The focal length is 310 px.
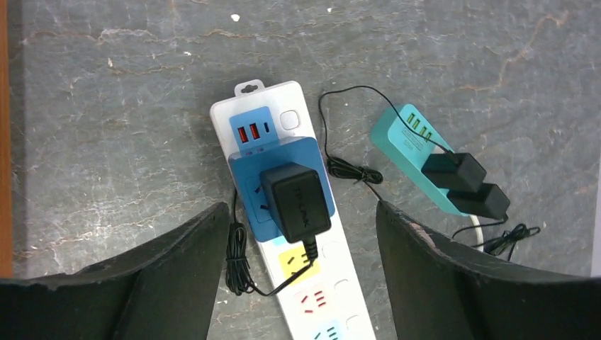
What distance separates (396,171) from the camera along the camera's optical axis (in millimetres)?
357

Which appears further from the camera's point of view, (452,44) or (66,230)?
(452,44)

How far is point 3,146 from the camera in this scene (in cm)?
21.5

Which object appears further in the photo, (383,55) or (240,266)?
(383,55)

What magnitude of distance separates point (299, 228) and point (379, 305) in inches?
9.81

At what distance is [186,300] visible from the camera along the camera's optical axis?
0.096 metres

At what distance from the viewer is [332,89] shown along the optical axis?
317 millimetres

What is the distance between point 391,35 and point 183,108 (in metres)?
0.237

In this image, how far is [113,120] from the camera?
0.243 metres

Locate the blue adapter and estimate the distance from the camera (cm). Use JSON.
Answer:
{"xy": [249, 181], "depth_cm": 19.4}

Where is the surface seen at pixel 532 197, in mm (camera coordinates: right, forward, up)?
(347, 463, -41)

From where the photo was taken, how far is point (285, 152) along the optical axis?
0.199 m

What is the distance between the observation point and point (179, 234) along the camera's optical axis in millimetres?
101

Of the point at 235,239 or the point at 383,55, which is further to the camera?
the point at 383,55

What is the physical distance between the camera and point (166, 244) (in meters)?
0.093

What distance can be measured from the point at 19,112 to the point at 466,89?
17.90 inches

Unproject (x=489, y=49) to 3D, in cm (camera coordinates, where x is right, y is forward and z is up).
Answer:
(24.6, 40.6, 16.2)

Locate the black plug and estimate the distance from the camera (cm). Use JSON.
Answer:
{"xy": [295, 201], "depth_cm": 16.3}

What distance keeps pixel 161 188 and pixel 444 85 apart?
0.339m
